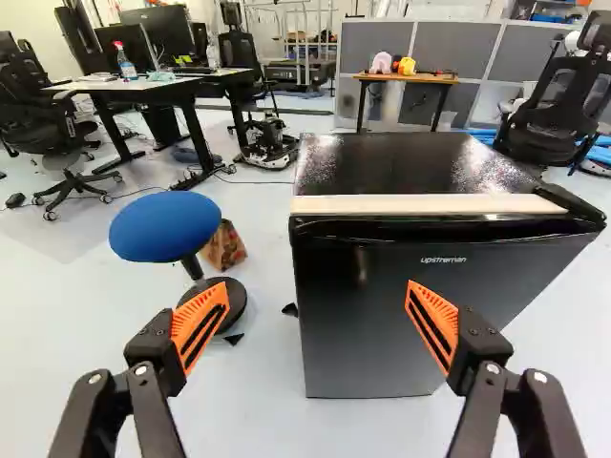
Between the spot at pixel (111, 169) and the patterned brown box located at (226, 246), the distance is 227 centimetres.
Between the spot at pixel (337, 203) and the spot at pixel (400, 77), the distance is 249 centimetres.
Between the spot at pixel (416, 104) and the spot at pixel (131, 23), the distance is 266 centimetres.
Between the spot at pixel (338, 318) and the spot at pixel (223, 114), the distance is 434 centimetres.
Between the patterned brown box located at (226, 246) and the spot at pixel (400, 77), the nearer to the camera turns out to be the patterned brown box located at (226, 246).
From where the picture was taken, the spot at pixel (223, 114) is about 381 centimetres away.
